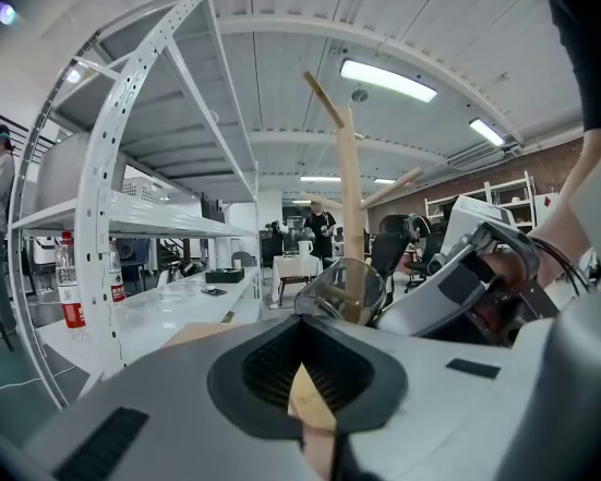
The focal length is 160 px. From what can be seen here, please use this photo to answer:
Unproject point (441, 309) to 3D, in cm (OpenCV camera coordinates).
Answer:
(8.4, 4.2, 7.7)

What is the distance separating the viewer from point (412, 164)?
3.588 meters

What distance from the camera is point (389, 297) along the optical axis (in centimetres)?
130.4

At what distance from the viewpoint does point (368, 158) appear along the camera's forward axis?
11.697 feet

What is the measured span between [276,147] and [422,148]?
3.299 meters

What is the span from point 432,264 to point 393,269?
1.408m

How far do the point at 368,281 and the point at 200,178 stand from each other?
1.344m

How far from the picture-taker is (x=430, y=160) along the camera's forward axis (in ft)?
10.275

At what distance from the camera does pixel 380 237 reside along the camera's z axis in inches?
44.49

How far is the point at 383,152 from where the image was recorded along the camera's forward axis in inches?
122.96

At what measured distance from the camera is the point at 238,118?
98.3cm

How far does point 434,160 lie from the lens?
3.098 m

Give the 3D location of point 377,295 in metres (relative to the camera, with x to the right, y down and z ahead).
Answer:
(0.055, 0.039, 0.108)

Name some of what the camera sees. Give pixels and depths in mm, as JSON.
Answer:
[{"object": "mug tree", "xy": [349, 212], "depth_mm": 163}, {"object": "cup", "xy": [340, 290], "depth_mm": 110}]

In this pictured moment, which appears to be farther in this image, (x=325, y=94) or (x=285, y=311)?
(x=285, y=311)

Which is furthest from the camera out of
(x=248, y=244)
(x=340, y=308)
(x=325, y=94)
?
(x=248, y=244)

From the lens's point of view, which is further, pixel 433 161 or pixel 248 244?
pixel 248 244

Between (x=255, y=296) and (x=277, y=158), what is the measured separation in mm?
3035
